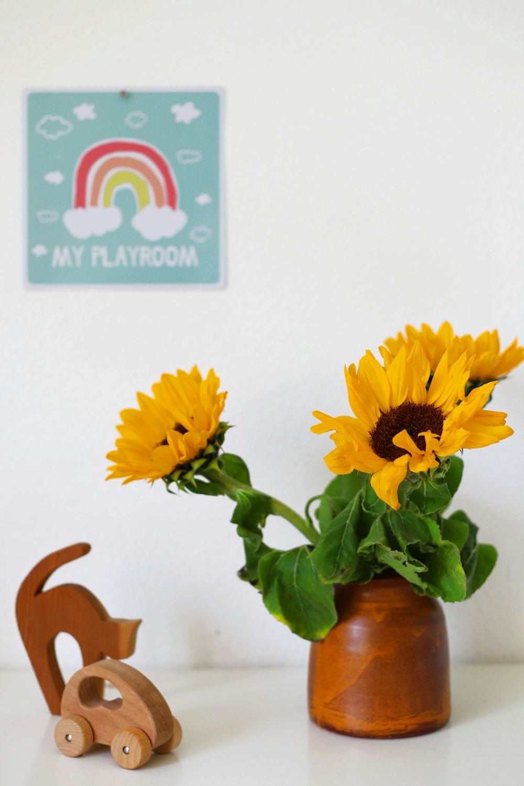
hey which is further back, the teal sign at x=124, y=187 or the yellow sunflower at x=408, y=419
The teal sign
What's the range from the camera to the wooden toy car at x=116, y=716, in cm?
78.2 centimeters
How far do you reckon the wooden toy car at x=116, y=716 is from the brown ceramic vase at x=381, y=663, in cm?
19.8 centimeters
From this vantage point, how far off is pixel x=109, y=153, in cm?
99.7 centimeters
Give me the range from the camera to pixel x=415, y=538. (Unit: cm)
77.2 centimeters
